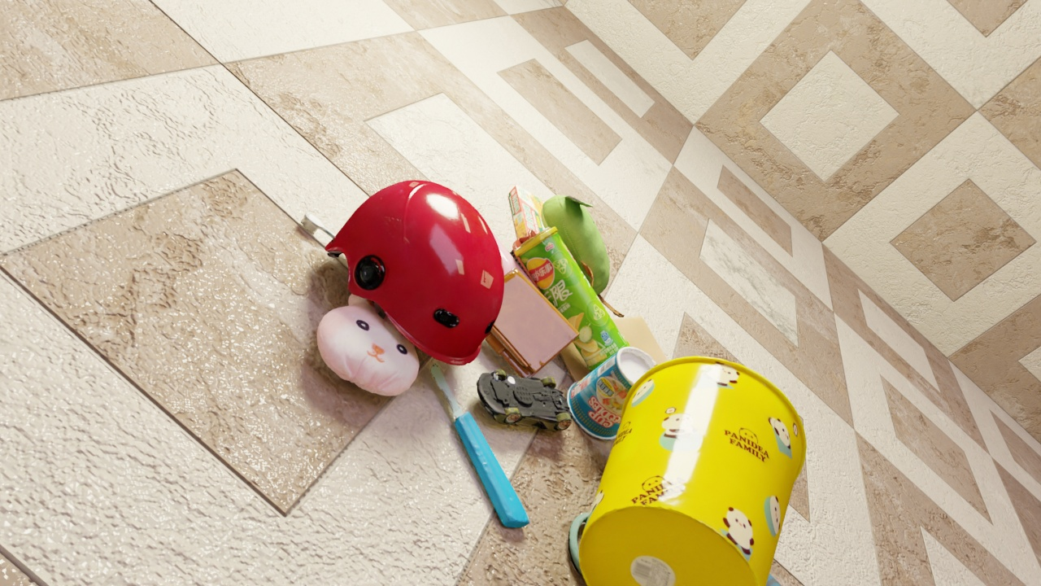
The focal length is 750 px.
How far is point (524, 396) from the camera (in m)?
0.922
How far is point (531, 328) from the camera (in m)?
0.987
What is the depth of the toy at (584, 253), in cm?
122.1
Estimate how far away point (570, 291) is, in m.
1.056
